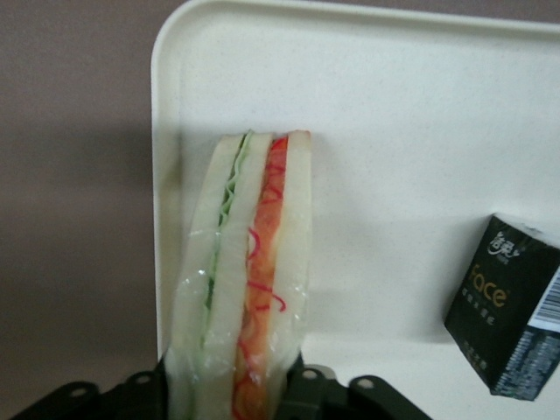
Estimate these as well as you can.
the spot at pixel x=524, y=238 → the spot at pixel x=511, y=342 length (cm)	4.9
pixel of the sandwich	x=246, y=280
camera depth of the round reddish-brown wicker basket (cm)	Not in frame.
